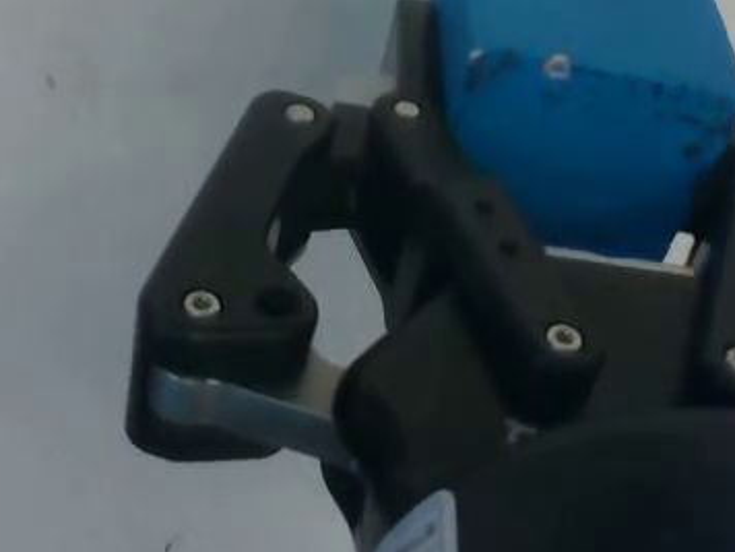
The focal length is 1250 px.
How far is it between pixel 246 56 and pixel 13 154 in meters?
0.09

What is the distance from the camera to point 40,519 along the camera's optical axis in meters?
0.55

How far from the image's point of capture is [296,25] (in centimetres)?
37.7

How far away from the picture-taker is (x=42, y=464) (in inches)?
20.56

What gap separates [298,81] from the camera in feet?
1.28

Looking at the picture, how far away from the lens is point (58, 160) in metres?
0.41

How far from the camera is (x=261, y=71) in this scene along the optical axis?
0.39 meters

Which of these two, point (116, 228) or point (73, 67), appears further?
point (116, 228)

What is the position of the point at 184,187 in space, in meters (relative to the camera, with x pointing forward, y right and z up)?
(0.421, -0.061, 0.030)

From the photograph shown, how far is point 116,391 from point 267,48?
0.561 feet

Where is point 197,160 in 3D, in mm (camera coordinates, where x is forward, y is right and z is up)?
(413, -56, 38)

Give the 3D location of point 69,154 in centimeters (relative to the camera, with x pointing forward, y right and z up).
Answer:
(41.1, -9.7, 4.0)

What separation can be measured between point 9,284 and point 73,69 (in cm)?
9.8

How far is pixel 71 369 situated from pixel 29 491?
8.1 centimetres

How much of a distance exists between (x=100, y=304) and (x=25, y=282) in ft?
0.09

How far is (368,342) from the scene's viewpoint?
1.555 feet

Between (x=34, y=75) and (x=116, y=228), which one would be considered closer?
(x=34, y=75)

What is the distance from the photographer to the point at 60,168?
0.41 meters

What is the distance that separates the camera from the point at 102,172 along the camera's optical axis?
1.365 feet

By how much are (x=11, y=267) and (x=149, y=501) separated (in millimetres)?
140
